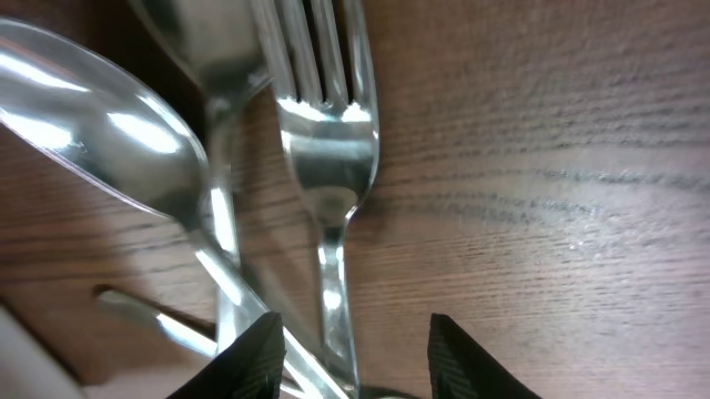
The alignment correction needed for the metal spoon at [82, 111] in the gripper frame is 6.8 cm left and 5.4 cm up.
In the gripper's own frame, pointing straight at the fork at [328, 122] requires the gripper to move up.
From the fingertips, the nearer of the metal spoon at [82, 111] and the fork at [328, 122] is the fork.
